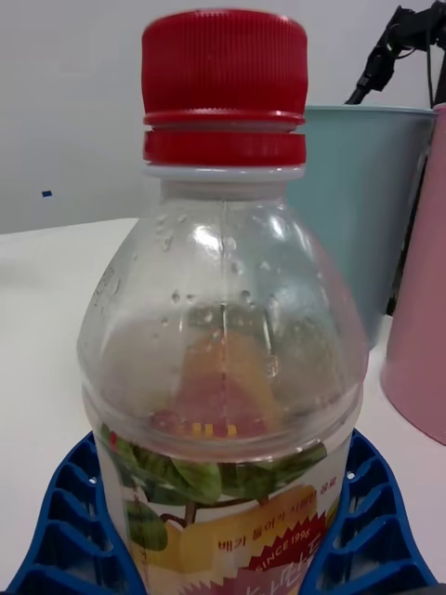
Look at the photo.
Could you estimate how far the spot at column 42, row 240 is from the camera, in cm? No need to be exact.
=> 70 centimeters from the camera.
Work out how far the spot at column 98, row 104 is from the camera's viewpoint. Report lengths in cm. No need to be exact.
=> Roughly 123 centimeters.
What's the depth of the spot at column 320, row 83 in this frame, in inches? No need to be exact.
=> It's 72 inches away.
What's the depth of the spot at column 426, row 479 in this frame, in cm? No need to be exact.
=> 23 centimeters.
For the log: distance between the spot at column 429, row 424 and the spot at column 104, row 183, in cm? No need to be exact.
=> Just about 132 centimeters.
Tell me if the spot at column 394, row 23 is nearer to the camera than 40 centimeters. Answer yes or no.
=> No.
